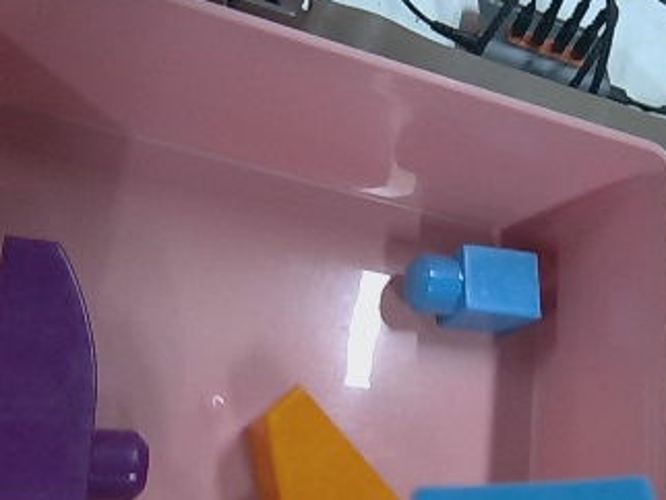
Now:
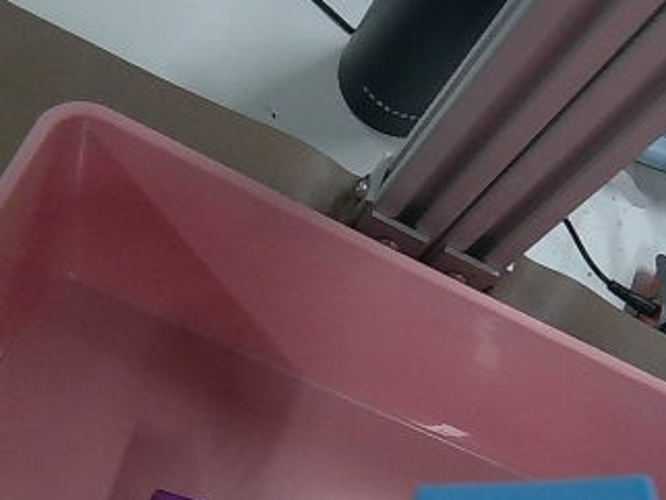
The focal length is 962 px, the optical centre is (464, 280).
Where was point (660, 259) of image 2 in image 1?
out of view
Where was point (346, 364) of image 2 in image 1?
[161, 113]
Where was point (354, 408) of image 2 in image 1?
[183, 154]
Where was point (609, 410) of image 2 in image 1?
[393, 111]
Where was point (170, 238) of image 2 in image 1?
out of view
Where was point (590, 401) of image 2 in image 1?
[376, 106]
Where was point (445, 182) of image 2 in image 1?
out of view
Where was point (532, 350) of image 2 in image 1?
[309, 65]
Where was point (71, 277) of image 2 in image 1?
out of view
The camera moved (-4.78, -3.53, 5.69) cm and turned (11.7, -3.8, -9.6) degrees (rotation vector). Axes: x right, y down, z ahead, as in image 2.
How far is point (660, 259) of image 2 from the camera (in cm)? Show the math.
Same point in image 1: out of view, so can't triangulate
Depth by eye ~ 60.4 cm
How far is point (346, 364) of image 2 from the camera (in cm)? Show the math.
Same point in image 1: (161, 113)
Lens distortion: small
Without the rotation = (161, 113) rotated by (-11.7, 3.8, 9.6) degrees = (249, 270)
Parallax in x = 249 - 346 = -97 px
Pixels from centre = 249 - 464 = -215 px
Depth = (focal length * move right - pixels from centre * move ahead) / parallax = (962 * (-4.78) - (-215) * 5.69) / (-97) = (-4598.36 - (-1223.35)) / (-97) = -3375.01 / (-97) = 34.8 cm
